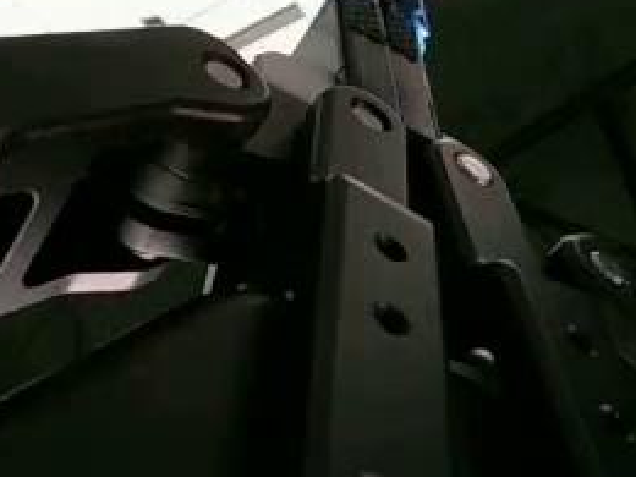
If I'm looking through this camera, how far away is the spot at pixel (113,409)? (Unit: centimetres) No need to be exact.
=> 7
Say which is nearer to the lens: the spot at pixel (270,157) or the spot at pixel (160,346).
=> spot at pixel (160,346)
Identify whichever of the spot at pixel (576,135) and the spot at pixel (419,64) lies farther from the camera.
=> spot at pixel (576,135)
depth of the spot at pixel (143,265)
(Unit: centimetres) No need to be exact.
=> 11
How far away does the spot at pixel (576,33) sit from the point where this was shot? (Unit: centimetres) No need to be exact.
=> 131
